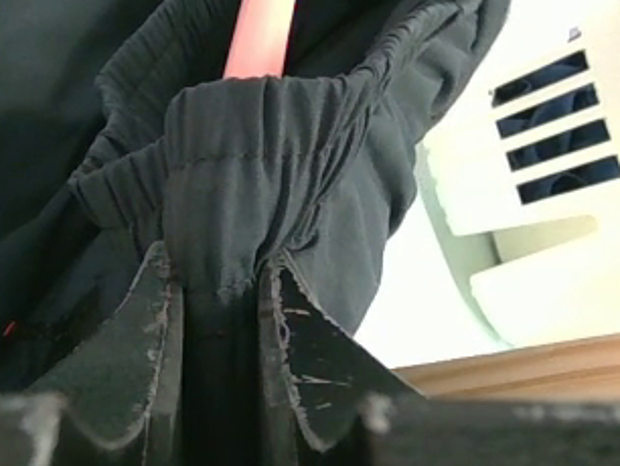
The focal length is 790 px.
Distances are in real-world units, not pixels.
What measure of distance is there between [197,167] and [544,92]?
41.7 cm

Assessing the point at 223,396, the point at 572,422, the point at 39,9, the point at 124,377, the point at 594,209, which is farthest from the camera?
the point at 594,209

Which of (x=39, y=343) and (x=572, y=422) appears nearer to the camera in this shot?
(x=572, y=422)

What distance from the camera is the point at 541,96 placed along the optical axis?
0.505 meters

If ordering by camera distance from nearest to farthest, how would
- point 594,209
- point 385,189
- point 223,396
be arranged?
point 223,396 < point 385,189 < point 594,209

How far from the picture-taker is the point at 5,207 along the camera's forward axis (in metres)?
0.236

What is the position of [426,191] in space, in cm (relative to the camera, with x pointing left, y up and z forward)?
(-7.8, 2.9, 54.7)

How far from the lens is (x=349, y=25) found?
0.235 metres

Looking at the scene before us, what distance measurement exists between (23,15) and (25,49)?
0.012 meters

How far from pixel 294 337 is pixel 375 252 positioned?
7.7 centimetres

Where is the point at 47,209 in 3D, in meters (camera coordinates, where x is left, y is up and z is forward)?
(0.084, 0.007, 0.246)

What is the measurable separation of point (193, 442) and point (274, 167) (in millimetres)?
45

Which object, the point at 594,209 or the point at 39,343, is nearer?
the point at 39,343

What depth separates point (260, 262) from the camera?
12.9cm

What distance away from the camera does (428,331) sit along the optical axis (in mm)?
503

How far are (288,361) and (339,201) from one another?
0.214 ft

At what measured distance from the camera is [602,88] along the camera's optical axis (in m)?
0.467

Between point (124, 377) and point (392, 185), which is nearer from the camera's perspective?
point (124, 377)

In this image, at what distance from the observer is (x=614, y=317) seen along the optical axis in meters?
0.498

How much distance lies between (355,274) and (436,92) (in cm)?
5.0

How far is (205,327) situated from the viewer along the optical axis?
12.1 centimetres

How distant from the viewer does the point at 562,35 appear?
1.623 feet

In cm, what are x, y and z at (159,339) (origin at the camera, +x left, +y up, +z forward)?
(1.9, -1.3, 9.7)
